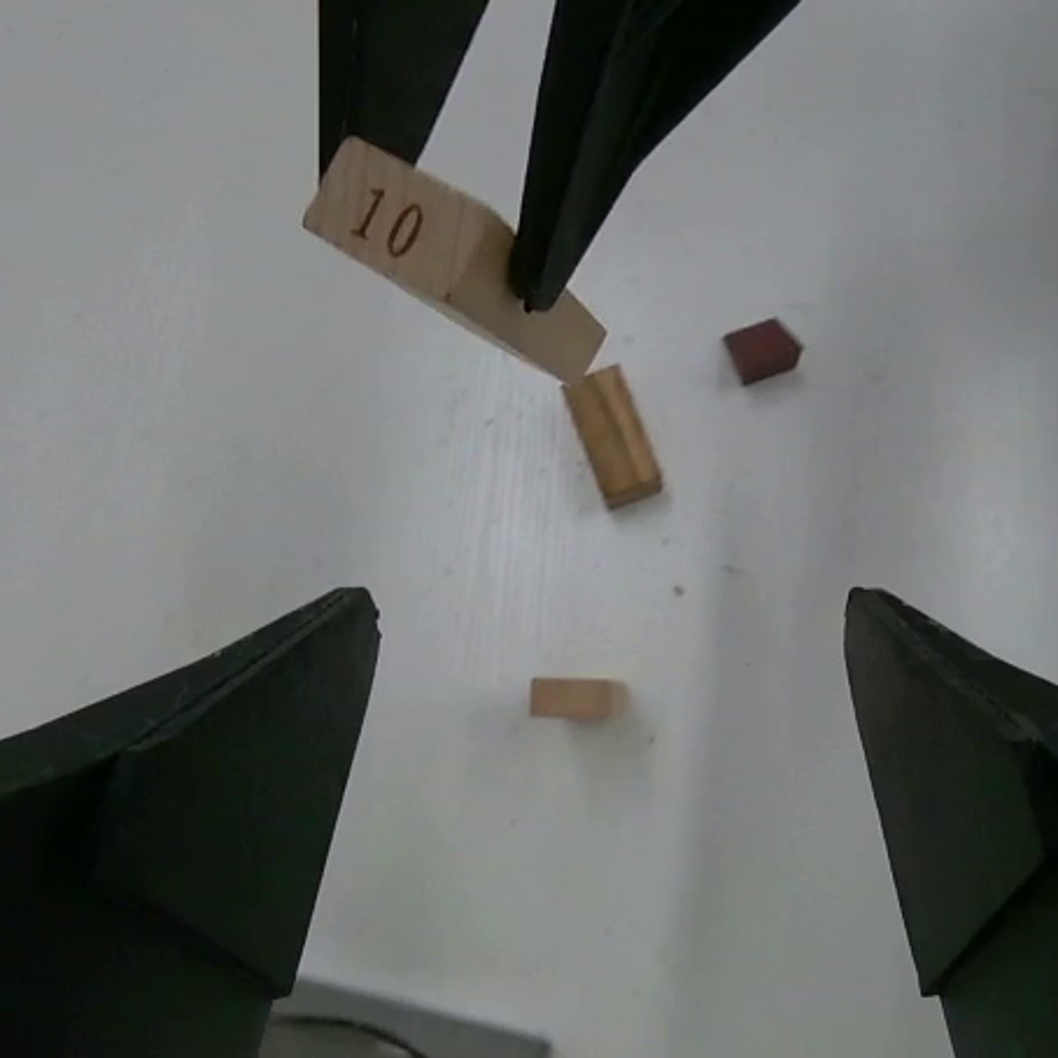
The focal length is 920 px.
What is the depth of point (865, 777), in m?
0.416
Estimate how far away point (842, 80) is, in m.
0.489
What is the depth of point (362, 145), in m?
0.123
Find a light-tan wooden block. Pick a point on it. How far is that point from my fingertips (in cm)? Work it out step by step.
Where the fingertips would meet: pixel (602, 611), depth ≈ 14.9 cm
Light-tan wooden block: pixel (385, 213), depth ≈ 12.3 cm
Ahead = object depth - fingertip depth = 12.3 - 14.9 = -2.6 cm
Right of the fingertips ≈ -2.8 cm
Down from the fingertips ≈ -5.7 cm
Total distance = sqrt(ahead^2 + right^2 + down^2) = sqrt((-2.6)^2 + (-2.8)^2 + (-5.7)^2) = 6.9 cm
